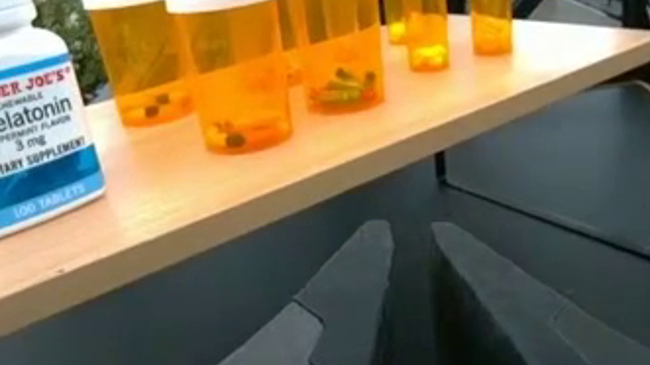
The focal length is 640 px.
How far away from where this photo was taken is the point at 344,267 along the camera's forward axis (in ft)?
0.28

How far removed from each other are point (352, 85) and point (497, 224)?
22.7 centimetres

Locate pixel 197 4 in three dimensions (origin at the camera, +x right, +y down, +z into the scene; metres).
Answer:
(-0.047, -0.065, 0.231)

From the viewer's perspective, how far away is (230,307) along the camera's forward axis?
419mm

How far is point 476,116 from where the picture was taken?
274 mm

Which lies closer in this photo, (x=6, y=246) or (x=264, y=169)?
(x=6, y=246)

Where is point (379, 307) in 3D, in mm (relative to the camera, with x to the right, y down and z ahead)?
(6, 14, 75)

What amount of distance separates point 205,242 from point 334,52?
11.0cm

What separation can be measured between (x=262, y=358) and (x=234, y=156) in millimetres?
197

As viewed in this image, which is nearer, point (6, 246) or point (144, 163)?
point (6, 246)

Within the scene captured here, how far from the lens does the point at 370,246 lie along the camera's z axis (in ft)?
0.31

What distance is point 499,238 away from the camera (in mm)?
449

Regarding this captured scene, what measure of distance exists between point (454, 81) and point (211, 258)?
0.814 ft

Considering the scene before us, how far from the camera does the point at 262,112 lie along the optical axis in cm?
25.5

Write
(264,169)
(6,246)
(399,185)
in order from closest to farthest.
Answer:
1. (6,246)
2. (264,169)
3. (399,185)

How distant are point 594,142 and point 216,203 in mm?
454

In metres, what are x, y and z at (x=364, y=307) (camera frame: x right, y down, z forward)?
(0.005, 0.014, 0.074)

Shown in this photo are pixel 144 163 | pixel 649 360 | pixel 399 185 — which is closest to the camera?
pixel 649 360

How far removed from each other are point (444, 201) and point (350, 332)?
45.3cm

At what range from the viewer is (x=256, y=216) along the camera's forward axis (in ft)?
0.73

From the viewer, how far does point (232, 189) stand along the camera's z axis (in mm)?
228

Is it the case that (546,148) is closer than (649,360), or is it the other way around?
(649,360)

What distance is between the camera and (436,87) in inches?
12.06
